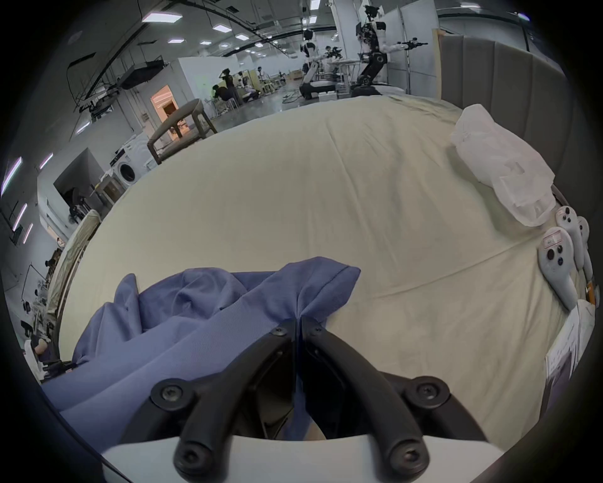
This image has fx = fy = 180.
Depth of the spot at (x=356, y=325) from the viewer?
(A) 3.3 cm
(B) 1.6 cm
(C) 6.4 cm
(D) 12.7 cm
D
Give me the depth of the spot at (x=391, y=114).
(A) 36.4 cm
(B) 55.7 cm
A
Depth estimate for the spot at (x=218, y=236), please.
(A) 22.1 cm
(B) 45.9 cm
A
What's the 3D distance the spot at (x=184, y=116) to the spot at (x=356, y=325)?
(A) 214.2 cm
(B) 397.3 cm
A
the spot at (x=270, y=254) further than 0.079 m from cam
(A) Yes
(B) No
A
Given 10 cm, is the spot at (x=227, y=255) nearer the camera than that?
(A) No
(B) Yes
A
